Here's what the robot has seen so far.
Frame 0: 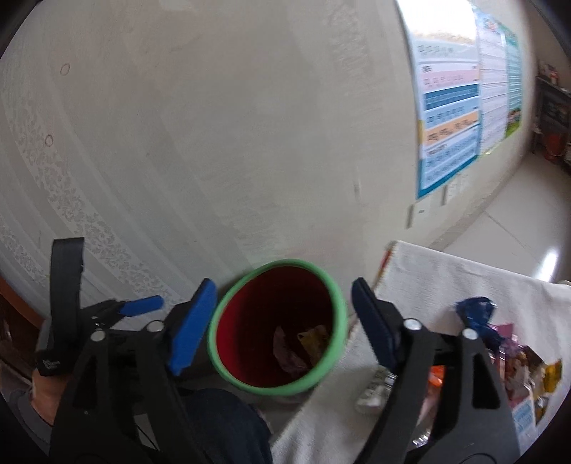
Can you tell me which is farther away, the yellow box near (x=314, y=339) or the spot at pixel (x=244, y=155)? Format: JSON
{"answer": "yellow box near (x=314, y=339)"}
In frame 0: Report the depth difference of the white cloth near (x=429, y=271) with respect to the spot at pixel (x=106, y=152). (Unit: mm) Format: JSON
{"answer_mm": 94}
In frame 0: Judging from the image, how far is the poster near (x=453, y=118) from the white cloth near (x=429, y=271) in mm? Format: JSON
{"answer_mm": 422}
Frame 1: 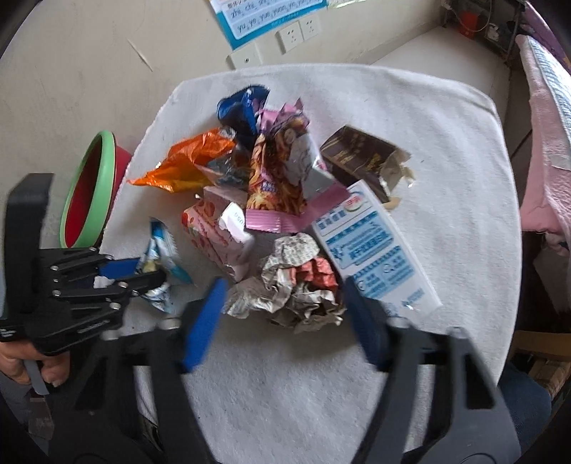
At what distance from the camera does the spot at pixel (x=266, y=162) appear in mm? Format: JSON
{"answer_mm": 170}
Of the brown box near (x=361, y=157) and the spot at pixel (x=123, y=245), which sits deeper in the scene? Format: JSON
{"answer": "spot at pixel (x=123, y=245)"}
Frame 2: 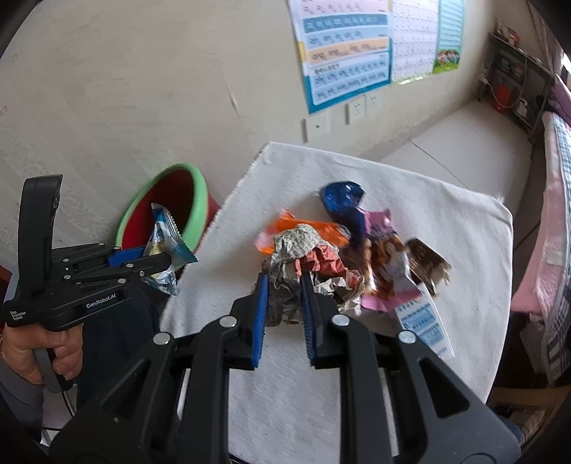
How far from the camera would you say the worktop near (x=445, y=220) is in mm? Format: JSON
{"answer_mm": 289}
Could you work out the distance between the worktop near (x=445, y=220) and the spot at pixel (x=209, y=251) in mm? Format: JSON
{"answer_mm": 393}
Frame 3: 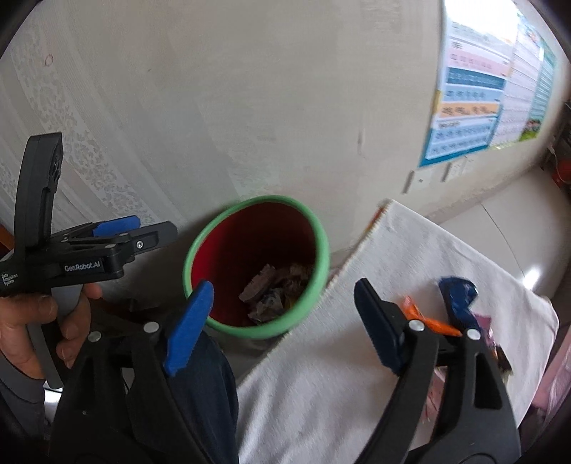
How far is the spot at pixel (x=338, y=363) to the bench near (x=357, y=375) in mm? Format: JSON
{"answer_mm": 34}
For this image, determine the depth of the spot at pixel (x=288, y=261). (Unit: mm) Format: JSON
{"answer_mm": 520}
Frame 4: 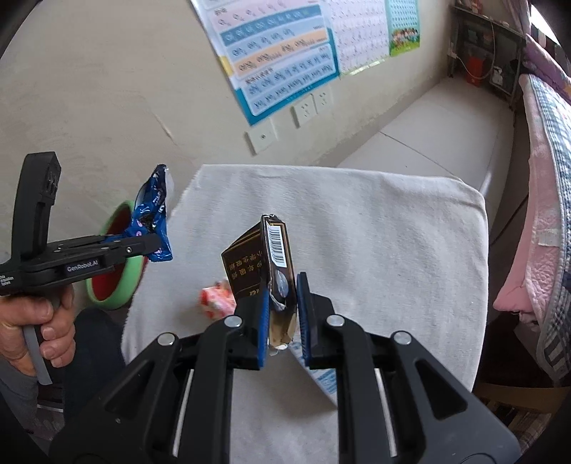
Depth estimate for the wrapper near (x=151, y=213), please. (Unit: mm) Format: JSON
{"answer_mm": 202}
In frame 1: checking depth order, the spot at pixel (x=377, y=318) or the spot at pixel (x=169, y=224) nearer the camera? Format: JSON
{"answer": "spot at pixel (x=377, y=318)"}
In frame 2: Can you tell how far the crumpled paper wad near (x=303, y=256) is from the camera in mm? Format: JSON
{"answer_mm": 128}
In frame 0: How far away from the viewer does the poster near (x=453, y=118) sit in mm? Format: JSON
{"answer_mm": 401}
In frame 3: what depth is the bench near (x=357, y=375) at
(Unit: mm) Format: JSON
{"answer_mm": 233}
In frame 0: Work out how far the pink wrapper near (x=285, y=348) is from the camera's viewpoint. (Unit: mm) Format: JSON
{"answer_mm": 469}
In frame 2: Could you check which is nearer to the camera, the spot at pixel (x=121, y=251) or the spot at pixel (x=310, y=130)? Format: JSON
{"answer": "spot at pixel (x=121, y=251)"}
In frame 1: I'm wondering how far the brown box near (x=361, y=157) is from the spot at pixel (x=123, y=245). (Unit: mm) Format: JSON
{"answer_mm": 302}
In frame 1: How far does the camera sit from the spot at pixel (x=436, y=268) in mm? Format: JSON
{"answer_mm": 153}
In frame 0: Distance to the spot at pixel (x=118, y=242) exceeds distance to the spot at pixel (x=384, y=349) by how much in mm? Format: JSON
{"answer_mm": 233}
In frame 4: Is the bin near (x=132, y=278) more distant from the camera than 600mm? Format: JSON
{"answer": false}
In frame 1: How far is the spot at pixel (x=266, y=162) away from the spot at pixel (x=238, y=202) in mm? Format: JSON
{"answer_mm": 39}
